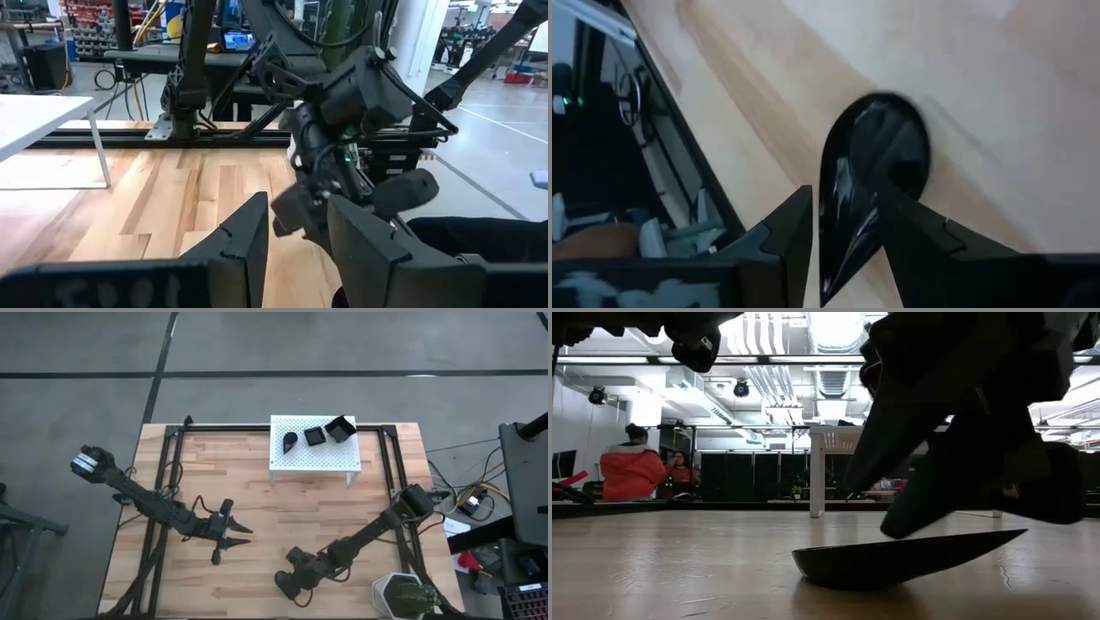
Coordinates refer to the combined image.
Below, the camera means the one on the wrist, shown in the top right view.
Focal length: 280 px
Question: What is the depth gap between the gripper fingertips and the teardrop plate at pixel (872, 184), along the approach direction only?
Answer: 1.3 cm.

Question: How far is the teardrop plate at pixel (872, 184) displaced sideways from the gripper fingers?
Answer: Right: 1.0 cm.

